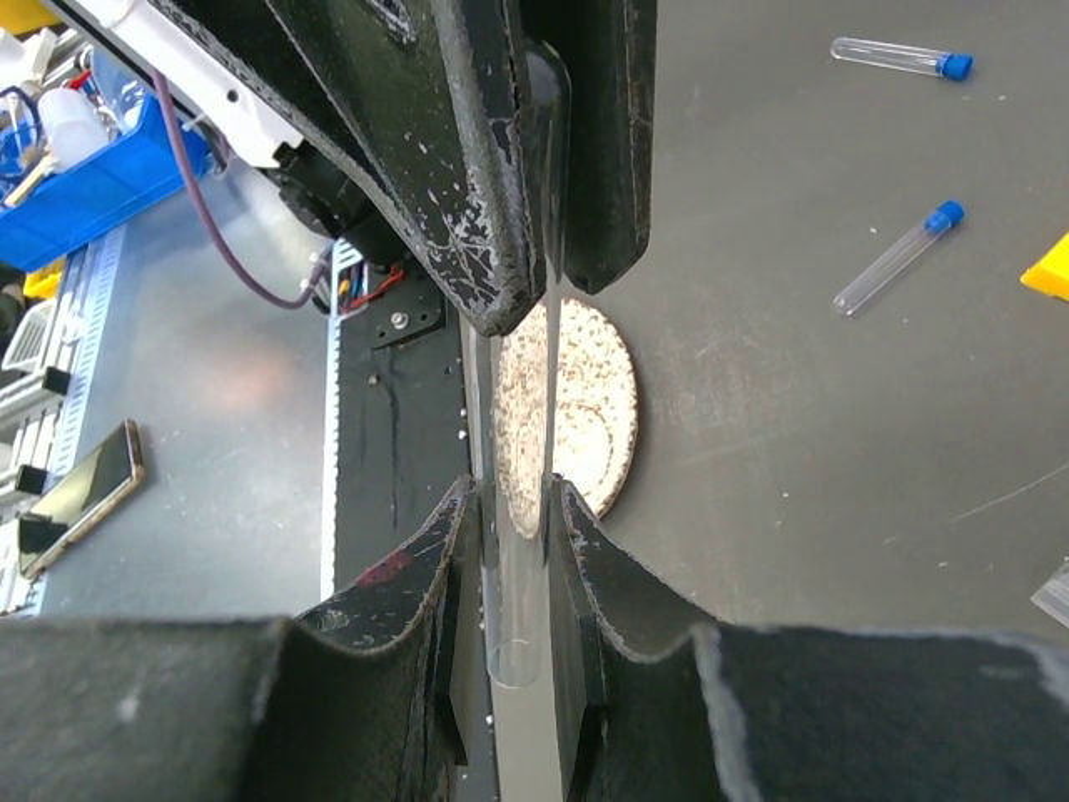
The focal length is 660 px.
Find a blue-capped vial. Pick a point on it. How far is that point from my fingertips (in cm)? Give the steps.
Where the fingertips would meet: at (517, 495), depth ≈ 14.9 cm
Blue-capped vial: at (881, 54), depth ≈ 42.6 cm
Ahead = object depth - fingertip depth = 42.6 - 14.9 = 27.7 cm
Right of the fingertips ≈ 23.2 cm
Down from the fingertips ≈ -25.2 cm
Distance = √(ahead² + right² + down²) = √(27.7² + 23.2² + (-25.2)²) = 44.1 cm
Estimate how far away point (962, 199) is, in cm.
36.9
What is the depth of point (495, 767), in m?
0.368
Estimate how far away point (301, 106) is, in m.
0.090
